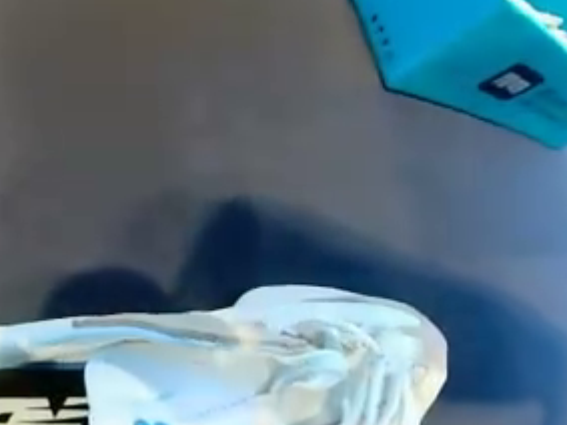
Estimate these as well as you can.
Tell me the distance between point (305, 87) and point (497, 97). (Unit: centimetres) Use a full sentence.
Answer:
The actual distance between point (305, 87) and point (497, 97) is close to 20.4 cm.
Who's farther from the camera here, point (313, 421) or point (497, 97)? Use a full sentence.
Answer:
Between point (313, 421) and point (497, 97), the greater distance from the camera belongs to point (497, 97).
Give me the depth of point (305, 87). (Unit: centimetres) Use a full sentence.
Answer:
Judging by eye, point (305, 87) is 30.0 cm from the camera.
Determine whether point (109, 71) or point (431, 93) is closer to the camera. Use a full sentence.
Answer:
For point (109, 71) versus point (431, 93), closer to the camera is point (109, 71).
does point (299, 239) sit further than 60 cm away from the lens
Reply YES or NO.
Answer:
NO
How far is point (49, 197) from where the picture was taken? (Unit: centimetres) Use a full sentence.
Answer:
Along the camera's viewing axis, point (49, 197) is 19.7 cm out.
